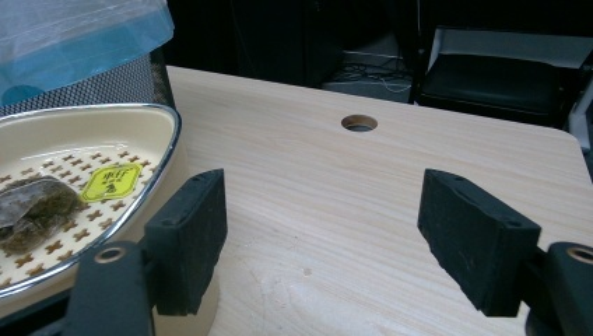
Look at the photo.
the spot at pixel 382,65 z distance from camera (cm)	232
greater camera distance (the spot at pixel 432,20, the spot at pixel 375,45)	spot at pixel 375,45
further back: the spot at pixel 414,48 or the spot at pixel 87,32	spot at pixel 414,48
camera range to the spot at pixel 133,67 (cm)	30
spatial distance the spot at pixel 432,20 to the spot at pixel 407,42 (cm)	127
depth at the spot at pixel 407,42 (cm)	207
